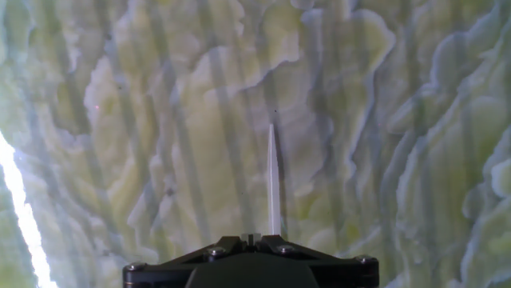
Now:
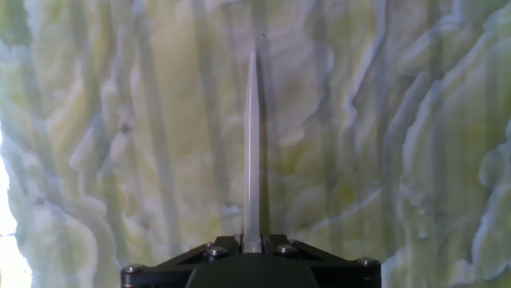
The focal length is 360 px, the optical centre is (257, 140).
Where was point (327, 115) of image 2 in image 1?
[332, 170]
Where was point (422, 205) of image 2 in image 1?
[416, 237]
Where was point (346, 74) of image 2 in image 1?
[345, 137]
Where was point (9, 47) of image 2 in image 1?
[75, 136]
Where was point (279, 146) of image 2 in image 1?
[294, 197]
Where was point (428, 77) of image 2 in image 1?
[413, 134]
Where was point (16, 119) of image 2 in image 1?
[83, 191]
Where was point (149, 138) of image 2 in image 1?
[189, 198]
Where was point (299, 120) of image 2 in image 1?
[308, 175]
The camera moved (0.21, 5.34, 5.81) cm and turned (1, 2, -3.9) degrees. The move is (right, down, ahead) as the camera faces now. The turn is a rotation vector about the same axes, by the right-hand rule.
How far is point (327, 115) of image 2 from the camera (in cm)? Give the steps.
Same point in image 1: (332, 170)
Lens distortion: small
Without the rotation = (332, 170) rotated by (-1, -2, 3.9) degrees = (317, 181)
Parallax in y = 181 - 115 = 66 px
Pixels from centre = 181 - 140 = 41 px
Depth = (focal length * move down - pixels from centre * move ahead) / parallax = (360 * 5.34 - 41 * 5.81) / 66 = (1922.4 - 238.21) / 66 = 1684.19 / 66 = 25.5 cm
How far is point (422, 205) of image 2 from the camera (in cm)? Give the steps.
Same point in image 1: (416, 237)
Lens distortion: small
Without the rotation = (416, 237) rotated by (-1, -2, 3.9) degrees = (395, 252)
Parallax in y = 252 - 205 = 47 px
Pixels from centre = 252 - 140 = 112 px
Depth = (focal length * move down - pixels from centre * move ahead) / parallax = (360 * 5.34 - 112 * 5.81) / 47 = (1922.4 - 650.72) / 47 = 1271.68 / 47 = 27.1 cm
